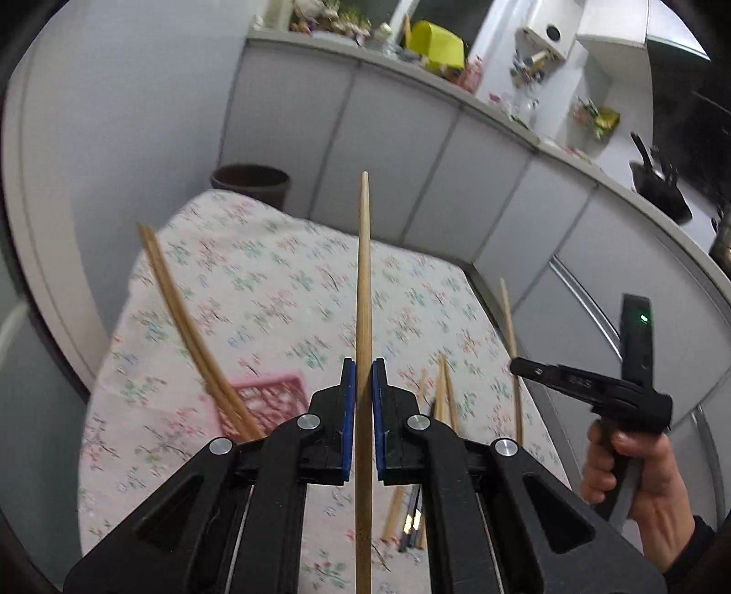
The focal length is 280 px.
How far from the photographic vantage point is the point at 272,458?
0.063 m

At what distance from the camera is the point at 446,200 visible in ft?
3.602

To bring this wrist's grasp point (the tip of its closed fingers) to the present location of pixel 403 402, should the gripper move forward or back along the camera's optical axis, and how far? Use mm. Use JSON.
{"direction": "back", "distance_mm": 39}

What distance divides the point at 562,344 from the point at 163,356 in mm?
1039

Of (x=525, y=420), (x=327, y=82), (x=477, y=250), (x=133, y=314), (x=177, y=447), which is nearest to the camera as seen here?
(x=177, y=447)

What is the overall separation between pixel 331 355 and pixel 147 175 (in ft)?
1.815

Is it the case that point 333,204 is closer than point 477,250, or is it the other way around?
point 333,204

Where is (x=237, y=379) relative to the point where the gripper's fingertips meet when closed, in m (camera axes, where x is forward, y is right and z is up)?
(0.151, -0.142, -0.054)

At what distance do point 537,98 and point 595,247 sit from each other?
1.194m

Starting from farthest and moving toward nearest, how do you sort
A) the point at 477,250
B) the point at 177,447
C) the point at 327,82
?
the point at 477,250 → the point at 327,82 → the point at 177,447

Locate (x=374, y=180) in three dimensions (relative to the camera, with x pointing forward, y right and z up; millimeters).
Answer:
(1013, 35, 454)

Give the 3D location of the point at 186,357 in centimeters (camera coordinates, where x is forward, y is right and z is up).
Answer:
(27.0, -20.4, -6.6)

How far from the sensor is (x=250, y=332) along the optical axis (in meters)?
0.332

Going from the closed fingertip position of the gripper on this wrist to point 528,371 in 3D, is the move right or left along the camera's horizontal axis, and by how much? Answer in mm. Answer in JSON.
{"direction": "right", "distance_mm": 164}

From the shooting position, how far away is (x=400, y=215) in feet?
3.702

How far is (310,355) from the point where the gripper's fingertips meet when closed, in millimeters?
225

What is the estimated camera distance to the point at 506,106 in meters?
1.142

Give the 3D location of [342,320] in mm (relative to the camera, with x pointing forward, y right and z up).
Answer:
(406, -34, -30)

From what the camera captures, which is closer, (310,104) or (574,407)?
(574,407)

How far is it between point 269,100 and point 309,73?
0.167m

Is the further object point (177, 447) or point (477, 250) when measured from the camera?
point (477, 250)

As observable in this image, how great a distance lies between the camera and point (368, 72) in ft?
2.382

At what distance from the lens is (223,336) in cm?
31.1

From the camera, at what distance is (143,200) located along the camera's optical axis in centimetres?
44.5

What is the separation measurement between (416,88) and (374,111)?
179 mm

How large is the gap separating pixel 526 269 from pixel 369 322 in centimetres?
106.9

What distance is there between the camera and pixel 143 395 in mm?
213
